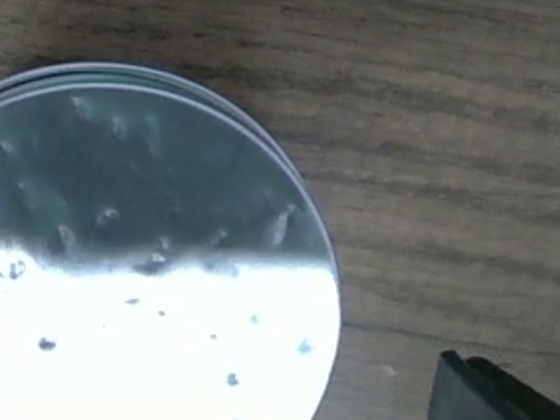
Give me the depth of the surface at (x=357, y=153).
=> ~199 millimeters
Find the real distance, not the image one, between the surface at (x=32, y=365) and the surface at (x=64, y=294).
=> ~14 millimeters
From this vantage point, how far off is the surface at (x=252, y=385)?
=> ~137 millimeters
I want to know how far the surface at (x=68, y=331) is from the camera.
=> ~128 millimeters
